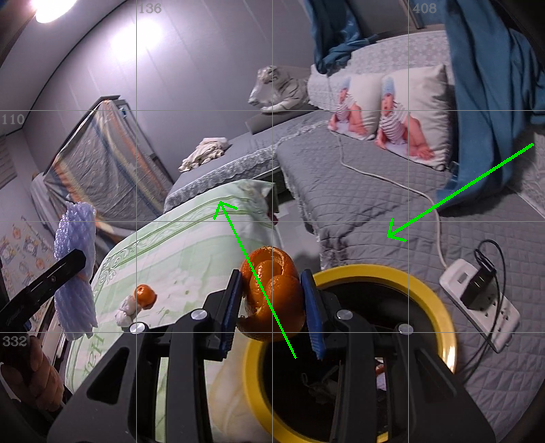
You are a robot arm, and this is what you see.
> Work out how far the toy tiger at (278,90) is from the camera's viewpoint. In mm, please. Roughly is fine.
1802
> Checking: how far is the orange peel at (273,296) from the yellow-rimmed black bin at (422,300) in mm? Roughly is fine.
233
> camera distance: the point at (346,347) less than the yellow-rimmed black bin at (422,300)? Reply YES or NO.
YES
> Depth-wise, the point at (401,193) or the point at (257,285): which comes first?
point at (257,285)
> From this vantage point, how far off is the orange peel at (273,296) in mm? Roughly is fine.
103
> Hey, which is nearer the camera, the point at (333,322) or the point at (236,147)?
point at (333,322)
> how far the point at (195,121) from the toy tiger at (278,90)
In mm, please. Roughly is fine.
958
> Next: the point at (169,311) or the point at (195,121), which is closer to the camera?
point at (169,311)
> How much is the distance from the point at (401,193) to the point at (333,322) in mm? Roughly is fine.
581
